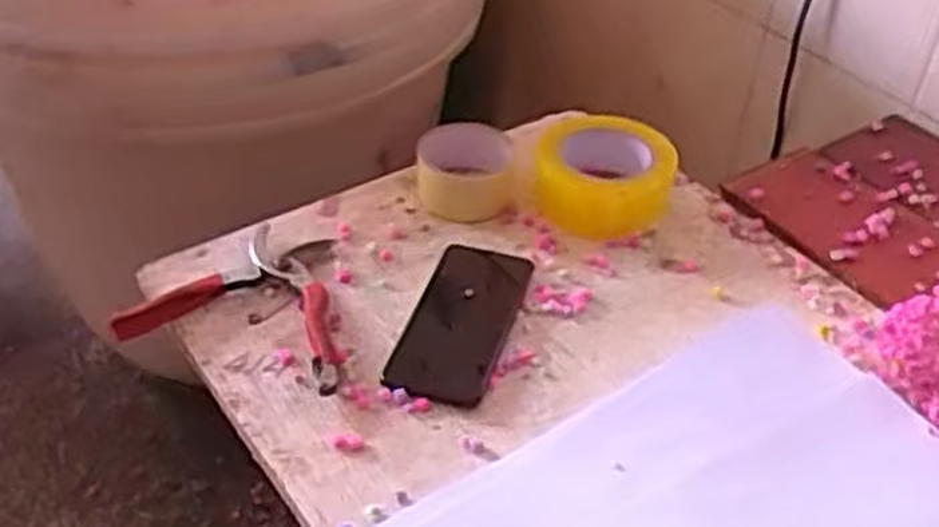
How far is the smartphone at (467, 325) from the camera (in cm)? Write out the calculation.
Opposite edges: (491, 249), (429, 399)
Physical size parallel to the image plane ≈ 12.5 cm
Size in the image = √((491 − 429)² + (399 − 249)²) = 162 px
Focal length ≈ 1000 px
Depth = focal length × physical size / size in the image = 1000 × 12.5 / 162 = 77.2 cm
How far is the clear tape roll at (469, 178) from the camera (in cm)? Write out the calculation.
Opposite edges: (463, 122), (463, 223)
Physical size parallel to the image plane ≈ 9.0 cm
Size in the image = 223 − 122 = 101 px
Depth = focal length × physical size / size in the image = 1000 × 9.0 / 101 = 89.1 cm
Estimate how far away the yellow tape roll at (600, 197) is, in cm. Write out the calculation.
Opposite edges: (525, 169), (677, 169)
Physical size parallel to the image plane ≈ 13.7 cm
Size in the image = 677 − 525 = 152 px
Depth = focal length × physical size / size in the image = 1000 × 13.7 / 152 = 90.1 cm
